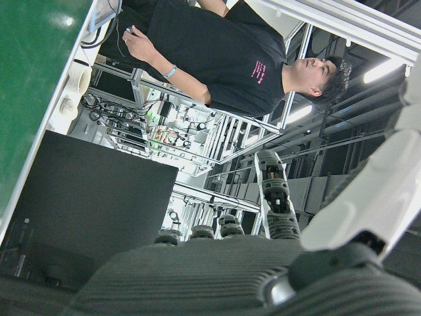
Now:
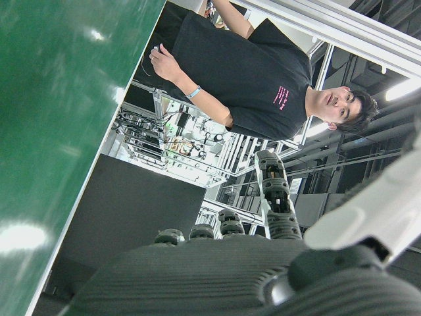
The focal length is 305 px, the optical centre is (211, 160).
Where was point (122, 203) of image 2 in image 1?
[93, 185]
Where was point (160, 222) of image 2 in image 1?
[132, 202]
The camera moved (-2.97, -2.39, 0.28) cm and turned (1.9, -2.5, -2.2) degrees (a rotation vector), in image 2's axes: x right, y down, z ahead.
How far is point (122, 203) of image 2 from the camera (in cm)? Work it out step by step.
Match in image 1: (93, 185)
Lens distortion: small
Corrected for the turn = (93, 185) rotated by (-1.9, 2.5, 2.2) degrees = (107, 190)
Disparity in x = 107 - 122 = -15 px
Pixels from centre = 107 - 211 = -104 px
Depth = (focal length × move right - pixels from centre × move ahead) / disparity = (305 × (-2.97) - (-104) × 0.28) / (-15) = (-905.85 - (-29.12)) / (-15) = -876.73 / (-15) = 58.4 cm
